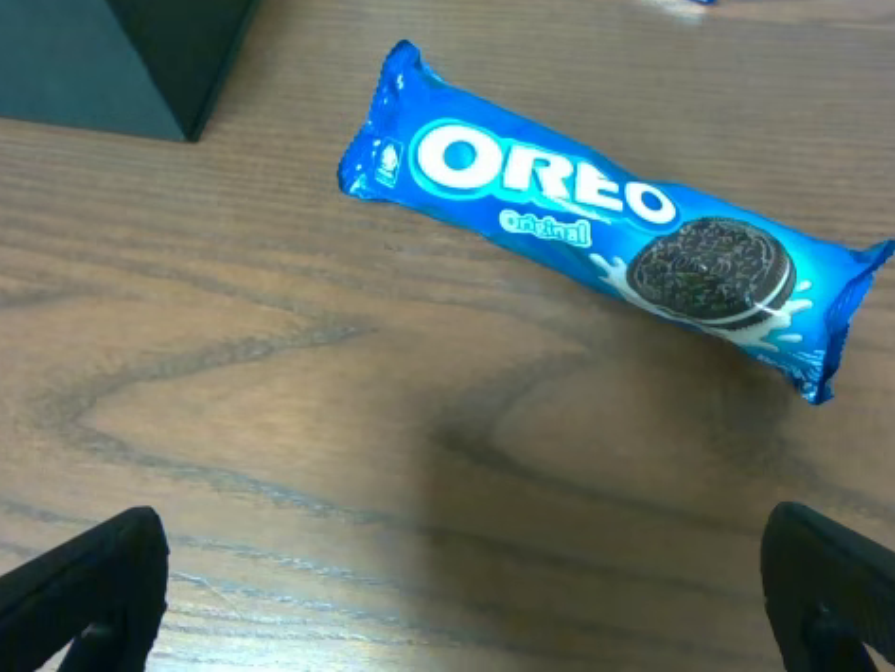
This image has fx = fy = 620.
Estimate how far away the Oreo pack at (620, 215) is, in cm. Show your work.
Real size: about 17.1 cm
Edge pixels: (370, 106), (852, 317)
Size in pixels = sqrt((852 - 370)^2 + (317 - 106)^2) = 526 px
Depth = focal length * real size / size in pixels = 620 * 17.1 / 526 = 20.2 cm
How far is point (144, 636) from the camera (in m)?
0.092
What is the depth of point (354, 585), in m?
0.188
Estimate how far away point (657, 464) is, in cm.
20.2
